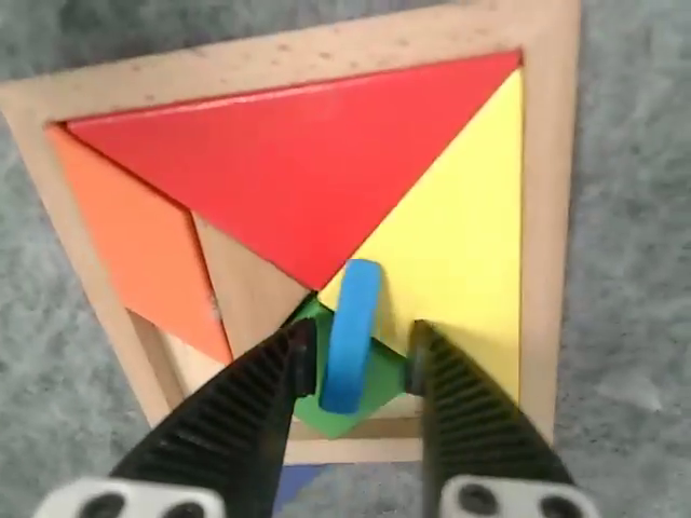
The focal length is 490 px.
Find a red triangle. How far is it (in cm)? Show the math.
Position in the image: (303, 172)
Endpoints: (292, 88), (323, 286)
Size in pixels = sqrt((323 - 292)**2 + (286 - 88)**2) = 200 px
Actual size ~ 4.7 cm
Depth = focal length * actual size / size in pixels = 490 * 4.7 / 200 = 11.5 cm
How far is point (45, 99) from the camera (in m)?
0.10
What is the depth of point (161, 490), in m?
0.07
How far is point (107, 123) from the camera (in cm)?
10.6
